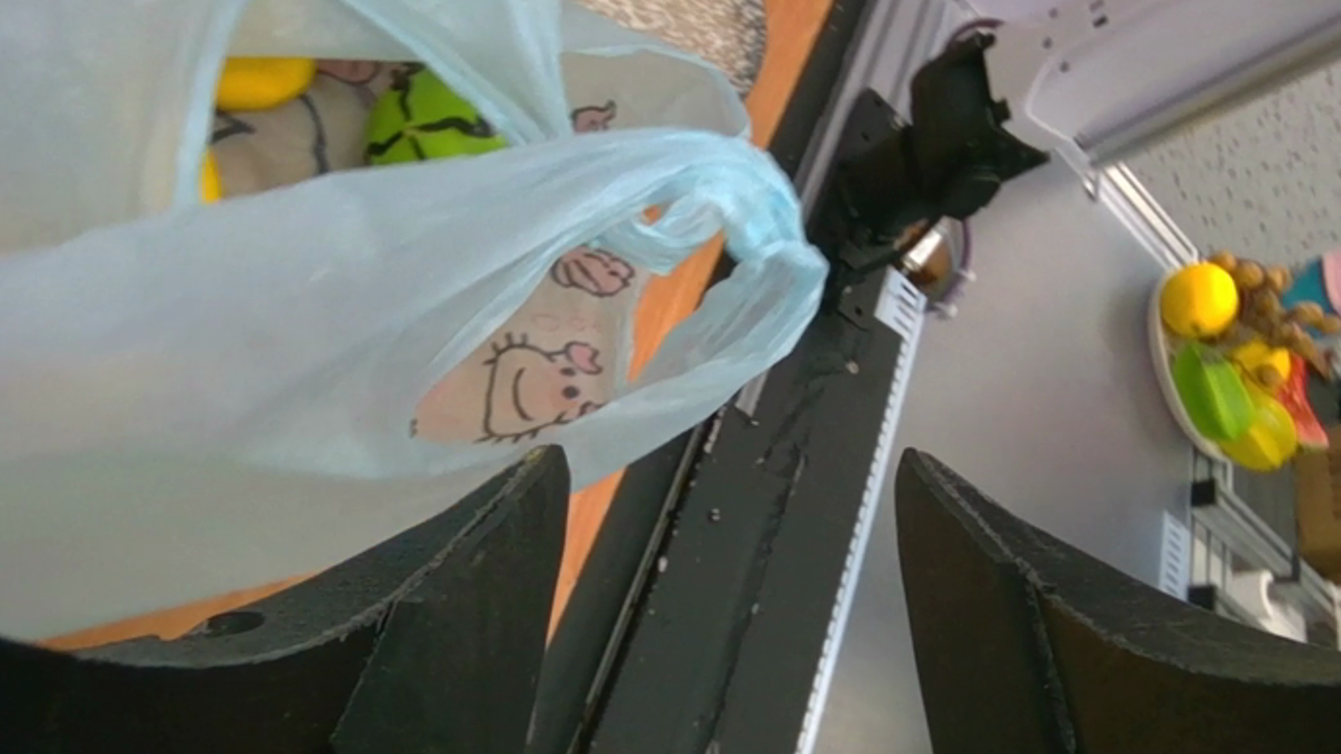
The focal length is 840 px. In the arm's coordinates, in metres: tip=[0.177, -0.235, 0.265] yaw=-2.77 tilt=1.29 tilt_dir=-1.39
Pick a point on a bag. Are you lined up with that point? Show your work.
Bag: pixel (179, 364)
Spot straight below the gripper: (374, 584)
Offset right in the image ~ -0.085 m
Offset up in the image ~ 0.022 m
Image right, in the arm's axes = (cos(yaw), sin(yaw)) = (cos(-2.77), sin(-2.77)) = (-0.932, -0.363)
Image up, in the arm's axes = (-sin(yaw), cos(yaw)) = (0.363, -0.932)
Move = offset right * image right + offset up * image up = -0.085 * (-0.932, -0.363) + 0.022 * (0.363, -0.932) = (0.087, 0.010) m
New position = tip + move = (0.177, -0.235) + (0.087, 0.010) = (0.264, -0.225) m
Distance to move = sqrt(0.087**2 + 0.010**2) = 0.088 m
Lined up (within 0.02 m)? 0.088 >= 0.02, so no
